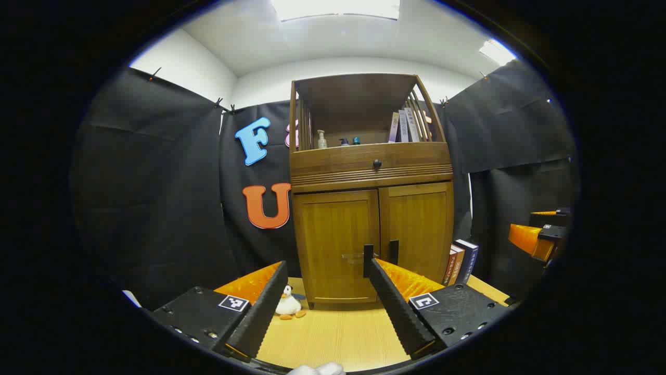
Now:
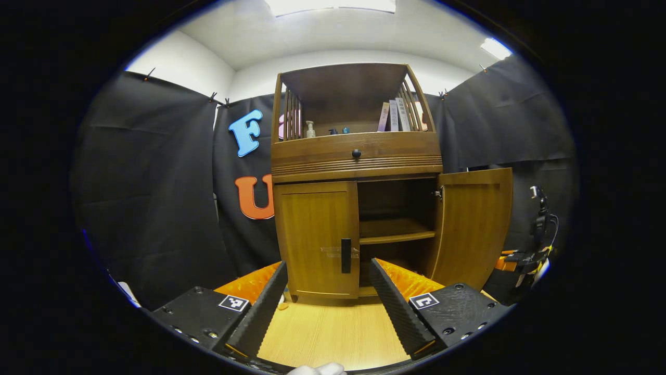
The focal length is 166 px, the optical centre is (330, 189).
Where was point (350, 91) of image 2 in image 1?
[360, 101]
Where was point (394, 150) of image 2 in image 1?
[410, 160]
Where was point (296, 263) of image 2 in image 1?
[316, 271]
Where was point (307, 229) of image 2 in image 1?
[328, 238]
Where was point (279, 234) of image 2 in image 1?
[298, 243]
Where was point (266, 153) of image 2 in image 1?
[274, 162]
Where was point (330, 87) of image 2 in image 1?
[341, 97]
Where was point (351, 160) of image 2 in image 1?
[371, 170]
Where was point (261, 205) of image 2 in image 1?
[271, 215]
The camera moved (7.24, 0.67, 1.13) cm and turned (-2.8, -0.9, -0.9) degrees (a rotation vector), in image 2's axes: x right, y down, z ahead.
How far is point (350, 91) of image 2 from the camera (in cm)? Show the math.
In image 1: (360, 101)
Lens distortion: too large to triangulate
Depth by eye ≈ 68.7 cm
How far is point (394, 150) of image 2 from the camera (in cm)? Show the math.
In image 1: (410, 160)
Lens distortion: too large to triangulate
Depth by eye ≈ 45.1 cm
